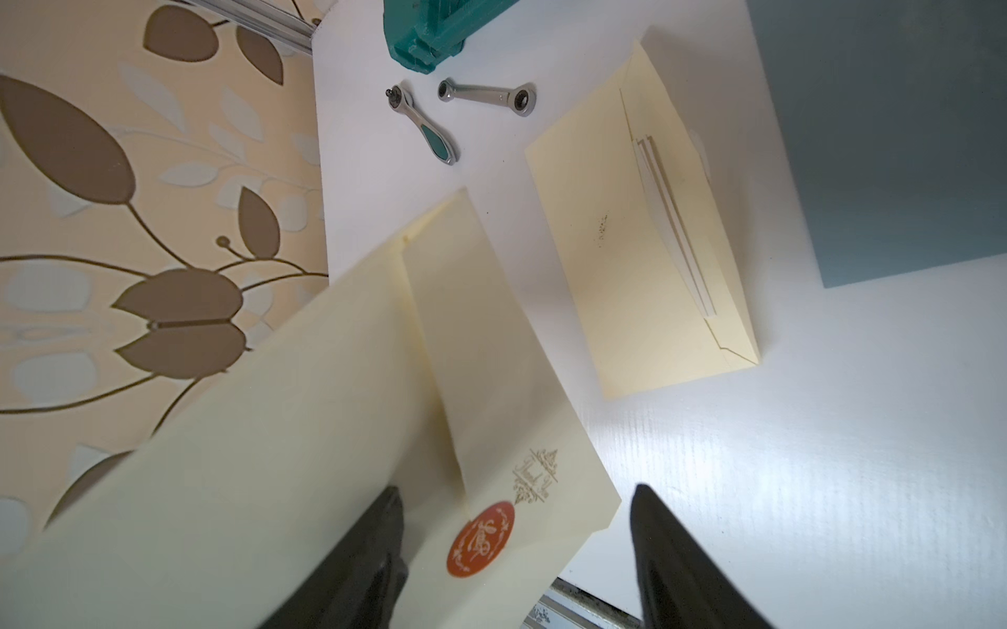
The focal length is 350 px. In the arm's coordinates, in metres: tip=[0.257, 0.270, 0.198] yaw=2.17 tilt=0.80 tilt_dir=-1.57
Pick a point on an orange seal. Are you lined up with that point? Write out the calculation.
Orange seal: pixel (481, 539)
Spot straight below the gripper: (696, 379)
Gap right in the picture ≈ -0.025 m
Gap up in the picture ≈ -0.026 m
Picture right, in the arm's axes = (cos(yaw), sin(yaw)) = (cos(2.17), sin(2.17)) = (-0.564, 0.826)
Picture up, in the arm's axes = (-sin(yaw), cos(yaw)) = (-0.826, -0.564)
Move = gap right · picture right + gap up · picture up = -0.025 · (-0.564, 0.826) + (-0.026) · (-0.826, -0.564) = (0.036, -0.006) m
New position = tip + move = (0.257, 0.270) + (0.036, -0.006) = (0.293, 0.264) m
Distance to move = √(0.036² + (-0.006)²) = 0.036 m
Lined up (within 0.02 m)? 0.036 ≥ 0.02, so no
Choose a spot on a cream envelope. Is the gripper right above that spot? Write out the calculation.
Cream envelope: pixel (245, 462)
Spot straight below the gripper: (696, 379)
Gap right in the picture ≈ -0.035 m
Gap up in the picture ≈ 0.019 m (measured in the arm's xy plane; from this camera angle, the point appears below the landing spot)
Picture right, in the arm's axes = (cos(yaw), sin(yaw)) = (cos(2.17), sin(2.17)) = (-0.564, 0.826)
Picture up, in the arm's axes = (-sin(yaw), cos(yaw)) = (-0.826, -0.564)
Move = gap right · picture right + gap up · picture up = -0.035 · (-0.564, 0.826) + 0.019 · (-0.826, -0.564) = (0.004, -0.040) m
New position = tip + move = (0.257, 0.270) + (0.004, -0.040) = (0.261, 0.230) m
Distance to move = √(0.004² + (-0.040)²) = 0.040 m
Lined up (within 0.02 m)? 0.040 ≥ 0.02, so no
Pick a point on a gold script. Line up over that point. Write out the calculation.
Gold script: pixel (536, 477)
Spot straight below the gripper: (696, 379)
Gap right in the picture ≈ -0.019 m
Gap up in the picture ≈ -0.011 m
Picture right, in the arm's axes = (cos(yaw), sin(yaw)) = (cos(2.17), sin(2.17)) = (-0.564, 0.826)
Picture up, in the arm's axes = (-sin(yaw), cos(yaw)) = (-0.826, -0.564)
Move = gap right · picture right + gap up · picture up = -0.019 · (-0.564, 0.826) + (-0.011) · (-0.826, -0.564) = (0.020, -0.009) m
New position = tip + move = (0.257, 0.270) + (0.020, -0.009) = (0.277, 0.261) m
Distance to move = √(0.020² + (-0.009)²) = 0.022 m
Already lined up (within 0.02 m)? 0.022 ≥ 0.02, so no
